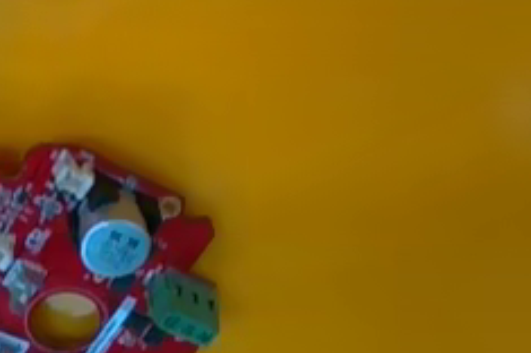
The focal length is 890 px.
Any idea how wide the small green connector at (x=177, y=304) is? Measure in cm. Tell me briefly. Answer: To fit around the small green connector at (x=177, y=304), the fingers should spread 2 cm.
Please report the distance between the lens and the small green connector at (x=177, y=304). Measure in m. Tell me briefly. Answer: From the viewpoint of this photo, the small green connector at (x=177, y=304) is 0.22 m away.
